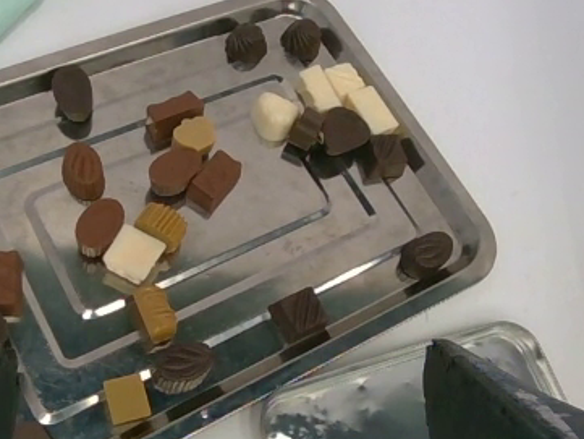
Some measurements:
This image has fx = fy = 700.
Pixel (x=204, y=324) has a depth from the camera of 40.0 cm.
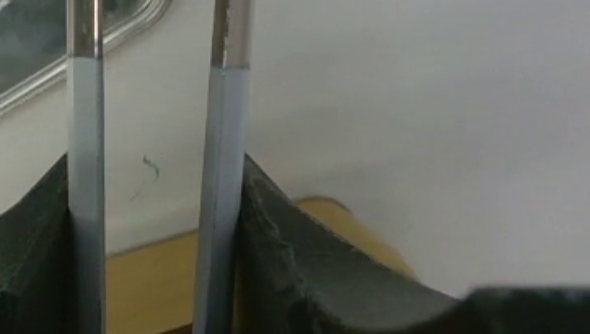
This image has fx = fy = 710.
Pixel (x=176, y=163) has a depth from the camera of 26.9 cm.
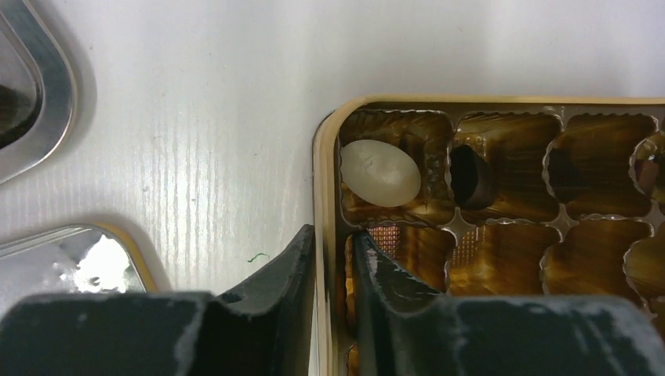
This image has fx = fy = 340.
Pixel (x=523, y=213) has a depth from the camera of 15.4 cm.
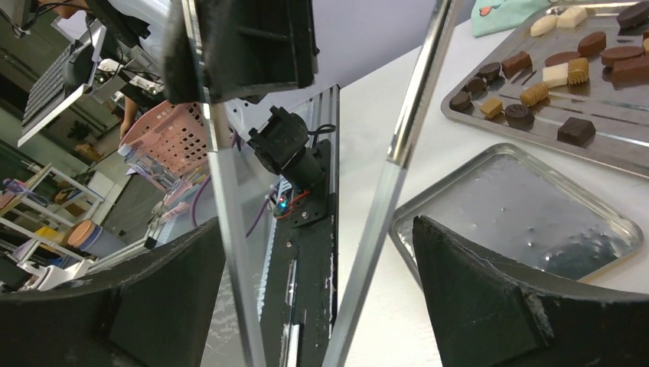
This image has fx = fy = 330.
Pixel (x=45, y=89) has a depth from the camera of 76.0 cm.
